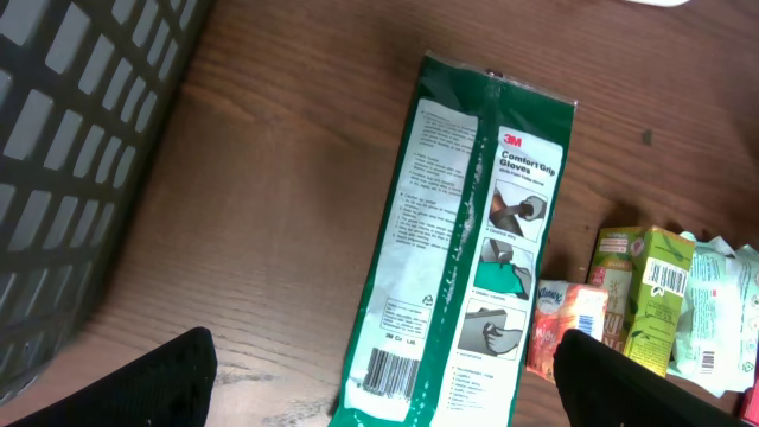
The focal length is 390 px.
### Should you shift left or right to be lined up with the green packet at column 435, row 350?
Right

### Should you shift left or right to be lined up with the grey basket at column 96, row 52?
Left

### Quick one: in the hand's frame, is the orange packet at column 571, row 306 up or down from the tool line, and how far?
Down 10.6 centimeters

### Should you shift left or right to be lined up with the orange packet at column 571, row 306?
Right

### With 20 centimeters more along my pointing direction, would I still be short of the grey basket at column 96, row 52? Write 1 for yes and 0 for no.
0

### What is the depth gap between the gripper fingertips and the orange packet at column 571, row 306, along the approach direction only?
~14.5 centimeters

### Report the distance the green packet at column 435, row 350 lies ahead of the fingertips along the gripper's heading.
~14.0 centimeters

